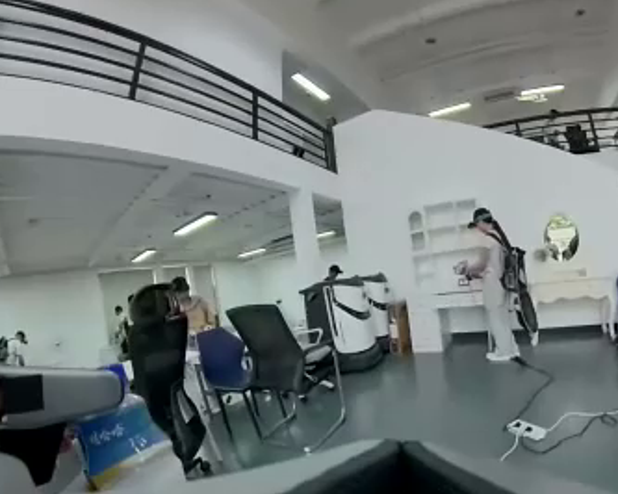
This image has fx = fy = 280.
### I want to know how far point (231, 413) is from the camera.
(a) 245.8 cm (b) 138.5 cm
(a)

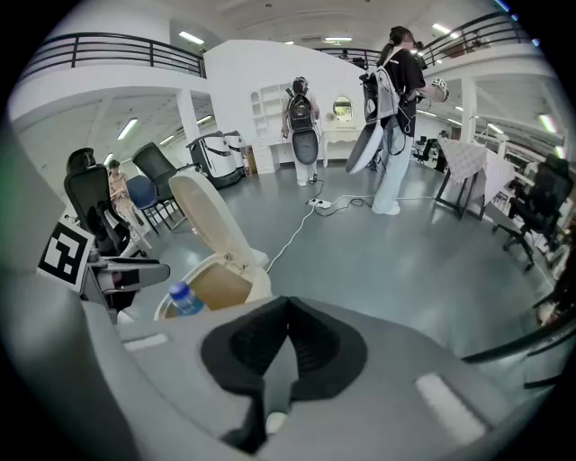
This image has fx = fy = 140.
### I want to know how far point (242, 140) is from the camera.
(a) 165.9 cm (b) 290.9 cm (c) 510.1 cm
(b)

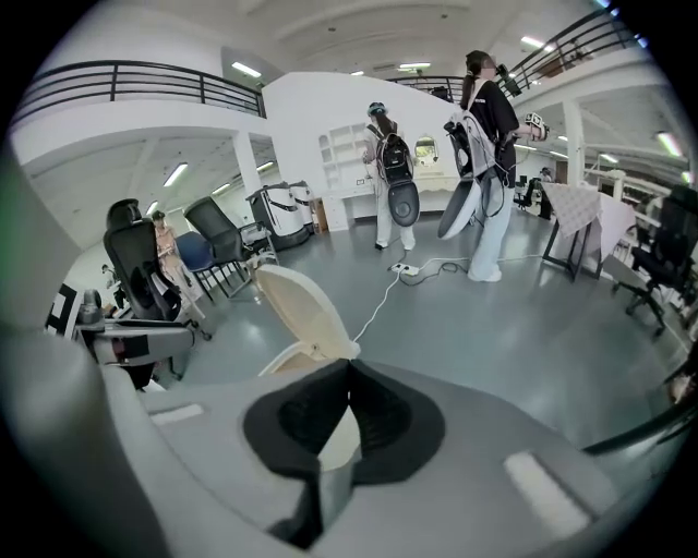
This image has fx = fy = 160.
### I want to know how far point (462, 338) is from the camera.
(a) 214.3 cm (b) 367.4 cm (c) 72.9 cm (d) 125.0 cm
(c)

